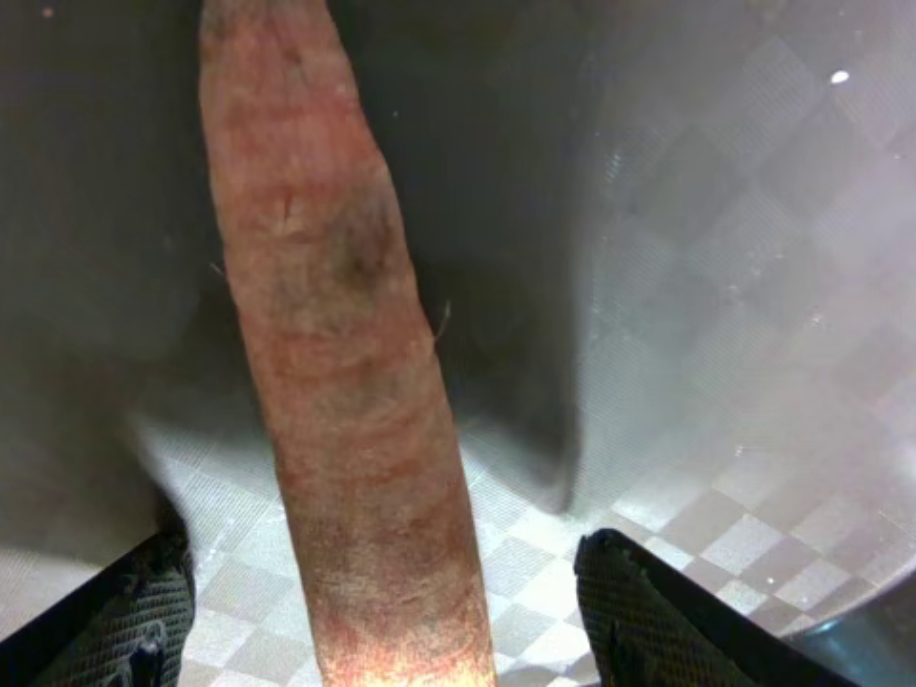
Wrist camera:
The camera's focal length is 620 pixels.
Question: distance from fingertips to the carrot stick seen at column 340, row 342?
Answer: 49 millimetres

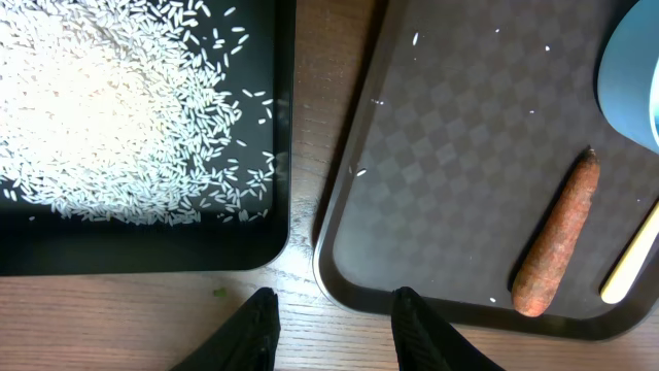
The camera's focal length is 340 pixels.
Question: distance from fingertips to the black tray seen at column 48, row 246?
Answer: 187 millimetres

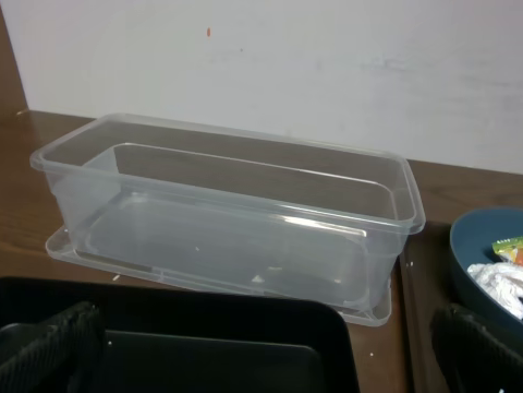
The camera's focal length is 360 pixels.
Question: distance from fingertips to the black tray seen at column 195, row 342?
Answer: 198 millimetres

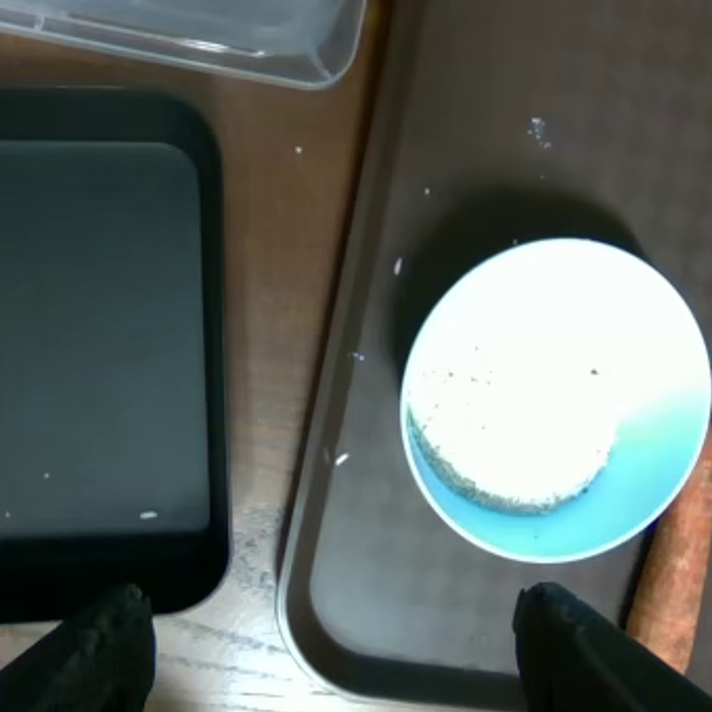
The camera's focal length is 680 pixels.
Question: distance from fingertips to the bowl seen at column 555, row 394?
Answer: 216 millimetres

